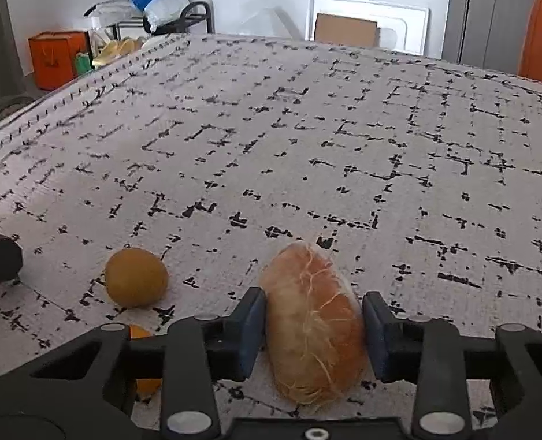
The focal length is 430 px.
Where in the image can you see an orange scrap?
(144,332)

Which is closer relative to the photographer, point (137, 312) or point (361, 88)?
point (137, 312)

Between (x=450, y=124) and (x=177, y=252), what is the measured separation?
0.21 meters

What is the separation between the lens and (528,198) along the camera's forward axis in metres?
0.22

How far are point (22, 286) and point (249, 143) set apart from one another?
0.536 feet

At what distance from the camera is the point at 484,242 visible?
19.5 centimetres

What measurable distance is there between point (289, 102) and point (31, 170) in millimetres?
198

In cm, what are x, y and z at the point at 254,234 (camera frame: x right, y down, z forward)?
(-0.8, 0.7, 20.9)

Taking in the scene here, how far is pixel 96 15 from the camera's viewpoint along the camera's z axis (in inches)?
68.43

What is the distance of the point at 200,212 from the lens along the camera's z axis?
8.77 inches

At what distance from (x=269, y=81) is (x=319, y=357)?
0.28 m

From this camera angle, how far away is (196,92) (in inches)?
13.59

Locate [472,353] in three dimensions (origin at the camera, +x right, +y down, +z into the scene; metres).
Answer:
(0.042, 0.029, 0.082)

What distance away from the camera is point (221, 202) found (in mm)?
228

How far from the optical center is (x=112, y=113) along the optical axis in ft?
1.09

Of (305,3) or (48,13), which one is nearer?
(305,3)

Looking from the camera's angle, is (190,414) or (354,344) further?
(354,344)

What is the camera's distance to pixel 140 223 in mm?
220

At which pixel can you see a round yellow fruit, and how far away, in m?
[136,276], 0.173 m
